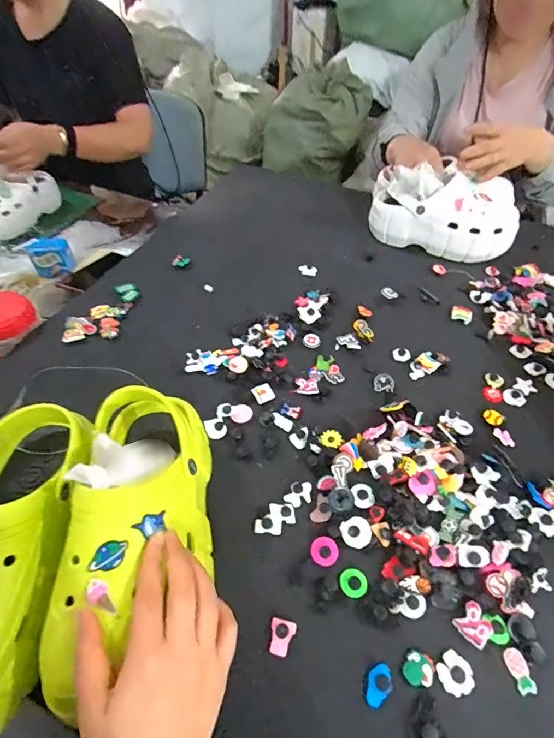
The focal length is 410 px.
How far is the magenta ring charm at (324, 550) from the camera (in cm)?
39.5
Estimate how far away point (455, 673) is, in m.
0.327
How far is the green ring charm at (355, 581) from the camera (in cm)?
37.8
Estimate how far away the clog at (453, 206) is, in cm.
75.0
